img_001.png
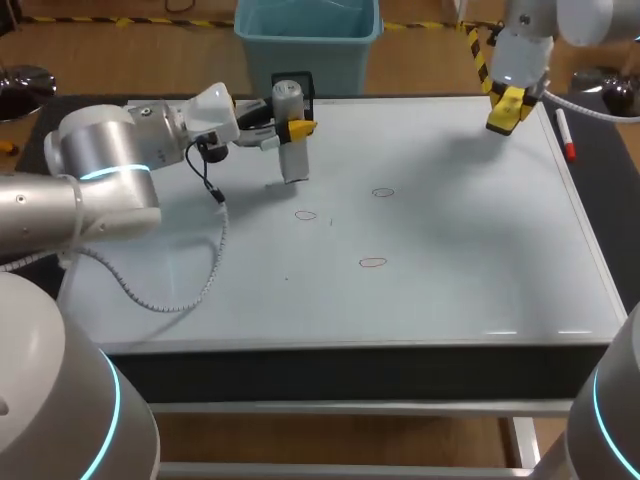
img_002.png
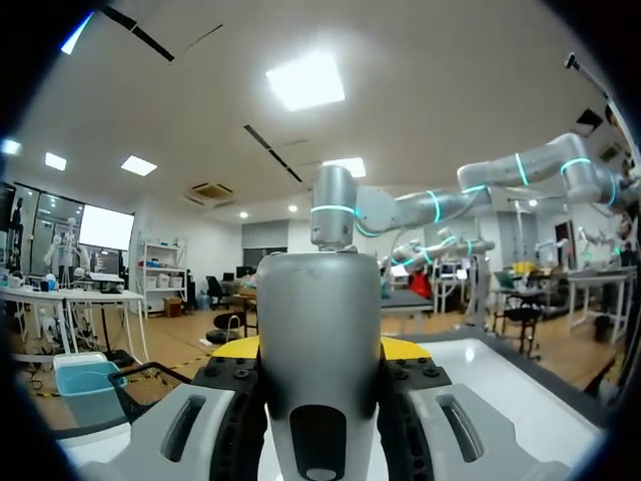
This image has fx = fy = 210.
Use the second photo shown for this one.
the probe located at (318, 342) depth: 0.07 metres.
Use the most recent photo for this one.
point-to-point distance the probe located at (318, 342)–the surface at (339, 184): 0.42 metres.
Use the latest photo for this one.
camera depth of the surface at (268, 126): 2.14 metres.
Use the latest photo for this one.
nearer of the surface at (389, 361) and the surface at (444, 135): The surface at (389, 361).
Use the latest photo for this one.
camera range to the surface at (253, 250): 5.87 metres.
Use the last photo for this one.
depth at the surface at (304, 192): 4.13 metres.
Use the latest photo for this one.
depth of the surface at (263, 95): 1.63 metres.
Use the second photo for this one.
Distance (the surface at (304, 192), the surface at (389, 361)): 4.23 metres.
